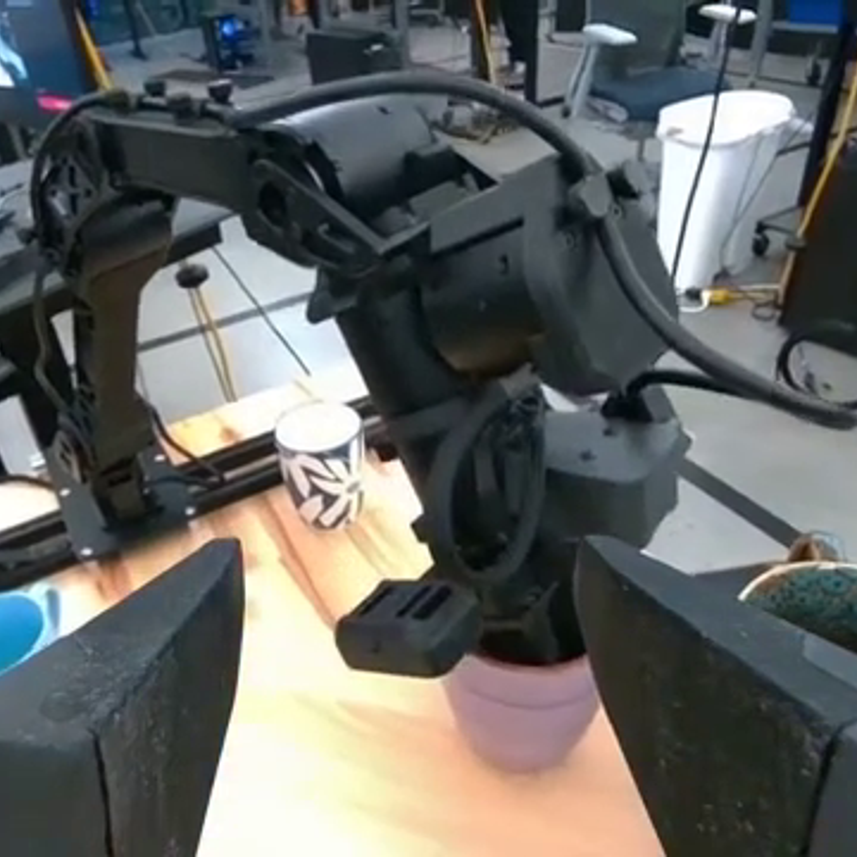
> In this wrist-cam shot, is the lilac mug at (527, 691) right of the fingers?
a: Yes
b: No
a
> How far is the lilac mug at (527, 691) beyond where the jaws currently end, along the gripper axis?
a: 7 inches
b: 5 inches
a
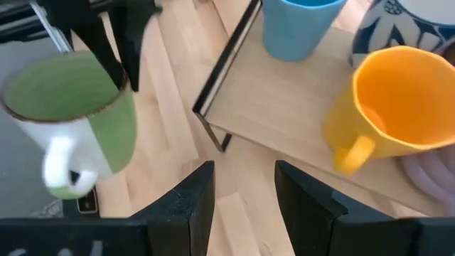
> In this wrist-cam shot, is the white handle at (61, 160) right of the fingers?
a: No
b: Yes
a
> How far is the white handle at (61, 160) beyond where the jaws currently end, along the gripper axis?
a: 1 inch
b: 2 inches
c: 4 inches
b
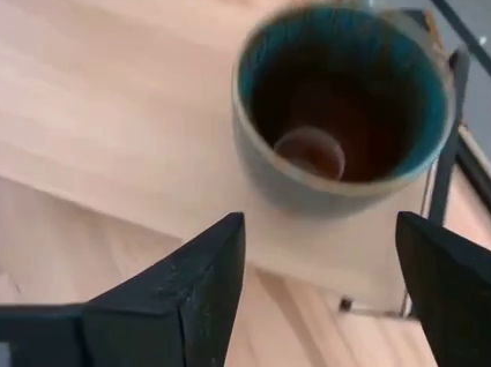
> In this wrist-cam shot, is the dark mug at (340, 107) right of the fingers?
a: No
b: Yes
b
> How far is the dark mug at (340, 107) beyond where the jaws currently end, along the gripper axis?
a: 3 inches
b: 6 inches
b
